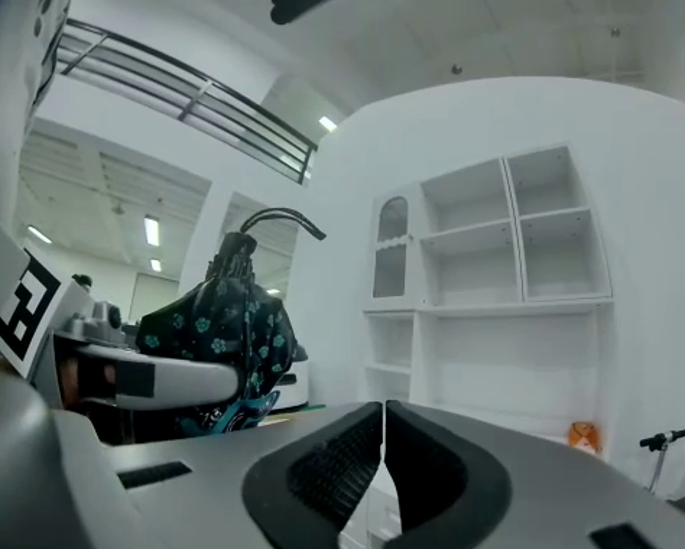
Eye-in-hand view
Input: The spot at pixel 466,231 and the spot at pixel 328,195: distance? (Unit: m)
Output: My estimate is 1.671 metres.
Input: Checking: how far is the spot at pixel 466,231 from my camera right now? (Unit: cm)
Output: 82.5 centimetres.
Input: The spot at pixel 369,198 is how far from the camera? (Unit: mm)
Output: Roughly 1687 millimetres from the viewpoint.
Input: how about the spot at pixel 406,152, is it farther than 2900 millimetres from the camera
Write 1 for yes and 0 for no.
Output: 0
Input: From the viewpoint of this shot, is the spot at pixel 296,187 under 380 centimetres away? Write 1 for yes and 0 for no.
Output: 1
